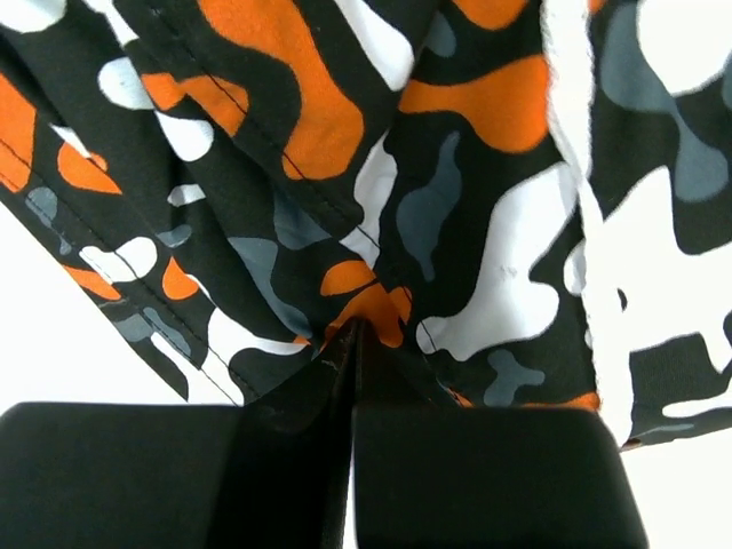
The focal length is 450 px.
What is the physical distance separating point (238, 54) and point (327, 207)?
3.8 cm

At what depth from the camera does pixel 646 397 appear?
13.9cm

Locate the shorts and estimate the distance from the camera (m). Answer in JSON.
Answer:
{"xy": [456, 173], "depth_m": 0.112}

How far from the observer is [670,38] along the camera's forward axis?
98 millimetres

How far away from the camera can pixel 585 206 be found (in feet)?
0.37

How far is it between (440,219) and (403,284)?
0.071ft

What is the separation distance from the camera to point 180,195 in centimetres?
11.6

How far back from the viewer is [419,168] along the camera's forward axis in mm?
111

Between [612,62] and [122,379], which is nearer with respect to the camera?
[612,62]

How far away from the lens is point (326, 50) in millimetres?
93

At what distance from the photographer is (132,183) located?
0.364ft

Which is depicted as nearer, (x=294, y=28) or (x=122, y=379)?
(x=294, y=28)

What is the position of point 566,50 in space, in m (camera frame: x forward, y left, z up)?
(0.097, -0.042, 0.047)

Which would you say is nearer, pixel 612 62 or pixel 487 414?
pixel 487 414

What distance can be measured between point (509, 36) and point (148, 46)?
0.08m

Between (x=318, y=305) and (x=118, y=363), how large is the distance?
7.6 cm

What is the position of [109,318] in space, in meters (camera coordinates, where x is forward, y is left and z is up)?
(0.131, 0.076, -0.014)

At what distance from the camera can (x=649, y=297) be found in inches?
4.90
